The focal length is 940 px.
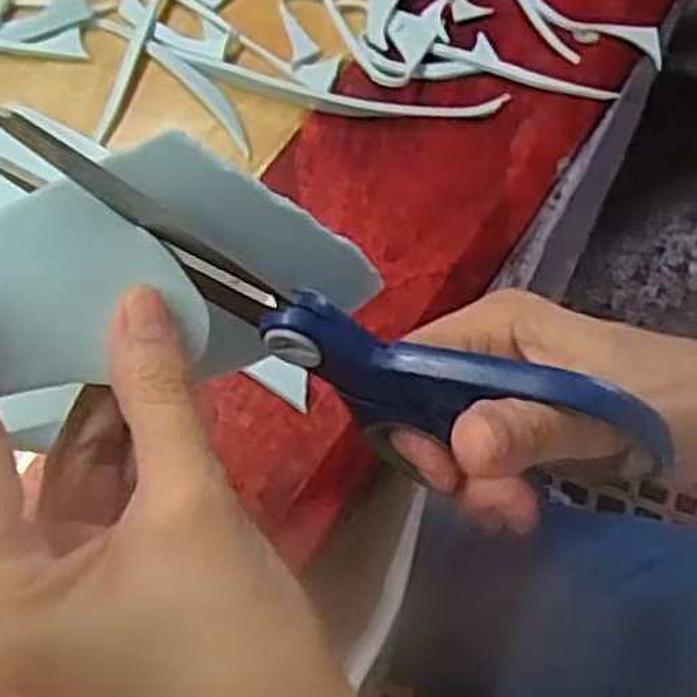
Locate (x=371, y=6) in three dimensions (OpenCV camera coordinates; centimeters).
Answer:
(1.1, -15.5, 42.5)

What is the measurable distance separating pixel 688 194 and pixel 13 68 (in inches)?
43.14

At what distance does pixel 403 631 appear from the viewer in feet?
1.498

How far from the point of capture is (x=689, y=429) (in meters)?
0.258

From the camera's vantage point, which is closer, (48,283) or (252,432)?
(48,283)

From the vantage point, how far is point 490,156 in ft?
1.302

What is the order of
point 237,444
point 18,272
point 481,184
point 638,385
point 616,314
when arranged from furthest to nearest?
1. point 616,314
2. point 481,184
3. point 237,444
4. point 638,385
5. point 18,272

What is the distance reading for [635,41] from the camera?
42.5cm

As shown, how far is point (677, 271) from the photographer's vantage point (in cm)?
125.9

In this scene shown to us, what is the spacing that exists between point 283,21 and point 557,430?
0.271 meters

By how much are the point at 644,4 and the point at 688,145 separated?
98.9 cm

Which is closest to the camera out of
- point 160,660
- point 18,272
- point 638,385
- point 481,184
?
point 160,660

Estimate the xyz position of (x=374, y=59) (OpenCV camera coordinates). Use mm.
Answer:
(11, -127, 413)

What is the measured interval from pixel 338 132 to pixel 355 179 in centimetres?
2.4

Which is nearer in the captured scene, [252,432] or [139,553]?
[139,553]

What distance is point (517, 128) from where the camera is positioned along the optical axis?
404 millimetres

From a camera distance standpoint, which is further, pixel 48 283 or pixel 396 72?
pixel 396 72

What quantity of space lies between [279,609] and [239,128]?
25.2 centimetres

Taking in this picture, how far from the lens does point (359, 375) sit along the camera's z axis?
0.822ft

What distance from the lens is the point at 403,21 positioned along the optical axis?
0.414 meters

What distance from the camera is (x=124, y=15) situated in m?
0.425

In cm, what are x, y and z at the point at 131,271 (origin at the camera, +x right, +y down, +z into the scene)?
(-5.5, -1.9, 23.7)

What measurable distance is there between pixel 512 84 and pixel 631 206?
3.096 feet
